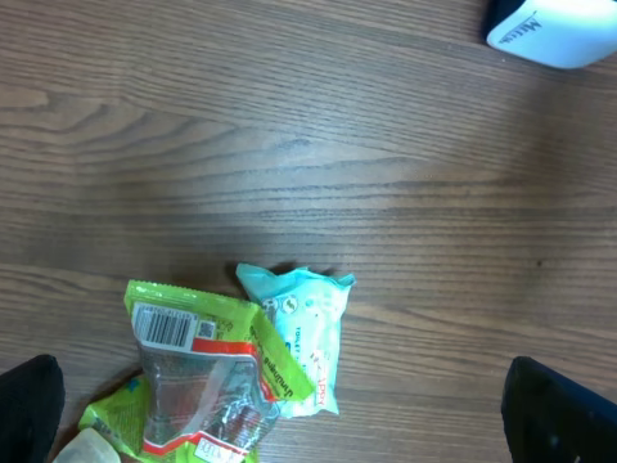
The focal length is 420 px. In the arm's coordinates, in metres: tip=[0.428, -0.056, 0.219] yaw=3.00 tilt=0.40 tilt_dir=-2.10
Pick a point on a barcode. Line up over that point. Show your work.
Barcode: pixel (165, 326)
Where the gripper would land: (228, 250)
Error right in the picture: about -0.040 m
Error up in the picture: about -0.035 m
Picture right, in the arm's axes = (cos(yaw), sin(yaw)) = (cos(3.00), sin(3.00)) = (-0.990, 0.141)
Picture up, in the arm's axes = (-sin(yaw), cos(yaw)) = (-0.141, -0.990)
Move = error right * picture right + error up * picture up = -0.040 * (-0.990, 0.141) + (-0.035) * (-0.141, -0.990) = (0.045, 0.029) m
Goal = tip + move = (0.428, -0.056) + (0.045, 0.029) = (0.473, -0.027) m
Length of the move = sqrt(0.045^2 + 0.029^2) = 0.054 m
Lined up before moving (within 0.02 m)? 0.054 >= 0.02, so no
